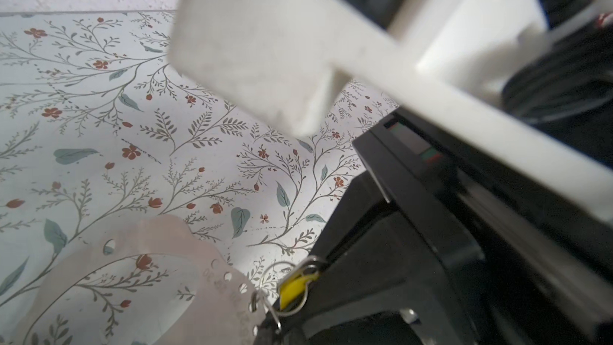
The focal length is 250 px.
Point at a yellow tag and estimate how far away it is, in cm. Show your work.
Pixel: (292, 289)
Edge pixels: (279, 299), (312, 273)
Span in pixels = √((312 - 279)² + (299 - 273)²) = 42 px
Real span ≈ 1.7 cm
Distance from the camera = focal length × real span / span in pixels = 250 × 1.7 / 42 = 10.1 cm
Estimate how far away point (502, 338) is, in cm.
7.4
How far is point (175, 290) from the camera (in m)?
0.200
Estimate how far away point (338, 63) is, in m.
0.039
